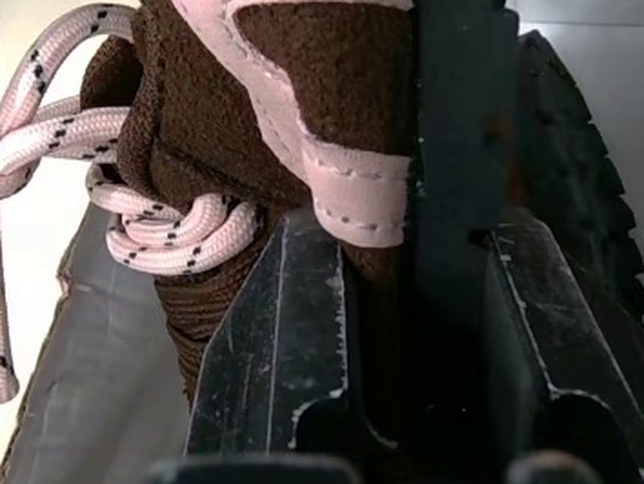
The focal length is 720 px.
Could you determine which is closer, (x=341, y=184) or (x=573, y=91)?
(x=341, y=184)

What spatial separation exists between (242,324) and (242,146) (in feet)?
0.11

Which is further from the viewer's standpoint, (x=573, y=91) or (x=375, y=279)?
(x=573, y=91)

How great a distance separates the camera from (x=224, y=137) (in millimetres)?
96

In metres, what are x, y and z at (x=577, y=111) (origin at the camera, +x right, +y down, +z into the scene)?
(0.049, -0.025, 0.136)

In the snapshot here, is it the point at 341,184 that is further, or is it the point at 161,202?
the point at 161,202

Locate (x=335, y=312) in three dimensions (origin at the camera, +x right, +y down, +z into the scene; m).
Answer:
(0.001, 0.006, 0.067)

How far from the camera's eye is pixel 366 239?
0.240 feet

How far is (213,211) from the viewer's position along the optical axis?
10.6 centimetres

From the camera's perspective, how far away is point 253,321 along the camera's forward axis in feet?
0.22

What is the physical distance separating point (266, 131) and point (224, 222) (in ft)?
0.09

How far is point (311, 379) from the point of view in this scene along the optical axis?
0.203 ft

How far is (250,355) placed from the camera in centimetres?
6.5

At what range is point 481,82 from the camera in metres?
0.07

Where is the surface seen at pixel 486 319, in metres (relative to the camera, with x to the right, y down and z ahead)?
(0.017, 0.008, 0.076)

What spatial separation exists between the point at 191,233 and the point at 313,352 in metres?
0.05

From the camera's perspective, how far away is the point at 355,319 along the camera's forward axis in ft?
0.22

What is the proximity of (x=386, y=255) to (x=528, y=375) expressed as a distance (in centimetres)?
1.9

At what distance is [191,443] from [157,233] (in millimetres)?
55

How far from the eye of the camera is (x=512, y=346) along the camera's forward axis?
67 millimetres

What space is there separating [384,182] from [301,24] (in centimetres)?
1.7
